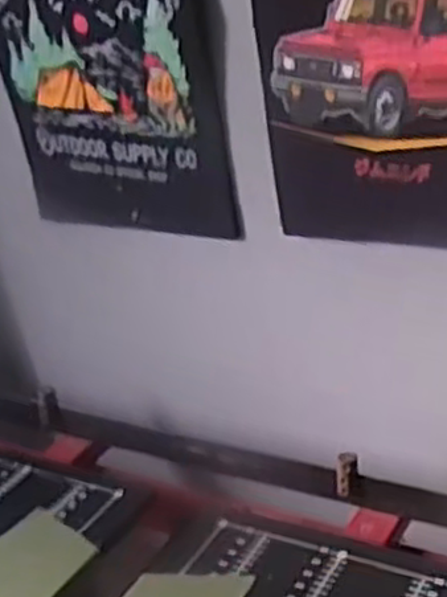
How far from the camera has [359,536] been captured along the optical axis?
38.91 inches

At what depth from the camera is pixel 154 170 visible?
3.596 feet

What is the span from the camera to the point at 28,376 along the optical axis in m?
1.437

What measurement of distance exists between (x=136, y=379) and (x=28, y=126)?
392 millimetres

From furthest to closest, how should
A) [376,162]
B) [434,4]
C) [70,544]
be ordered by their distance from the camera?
[70,544] → [376,162] → [434,4]

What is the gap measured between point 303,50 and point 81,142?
0.340m

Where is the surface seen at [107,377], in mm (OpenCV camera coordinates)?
(-172, 120, 1347)

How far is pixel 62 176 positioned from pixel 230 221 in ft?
0.788

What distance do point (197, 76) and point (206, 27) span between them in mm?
53

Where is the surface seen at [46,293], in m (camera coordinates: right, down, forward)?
(-0.258, -0.005, 1.348)

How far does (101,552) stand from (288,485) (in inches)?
9.57

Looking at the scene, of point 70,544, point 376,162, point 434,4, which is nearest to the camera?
point 434,4

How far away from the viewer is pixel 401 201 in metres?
0.936

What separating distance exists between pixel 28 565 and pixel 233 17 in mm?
644

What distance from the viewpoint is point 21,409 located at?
145.9 centimetres

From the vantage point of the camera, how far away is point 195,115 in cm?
102.4

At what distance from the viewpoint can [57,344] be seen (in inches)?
53.79

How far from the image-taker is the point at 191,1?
0.957 metres

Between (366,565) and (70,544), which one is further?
(70,544)

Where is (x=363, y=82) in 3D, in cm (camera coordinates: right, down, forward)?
(13.8, -21.0, 88.6)

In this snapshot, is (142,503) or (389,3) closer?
(389,3)

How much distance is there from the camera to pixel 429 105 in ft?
2.831

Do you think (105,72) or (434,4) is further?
(105,72)
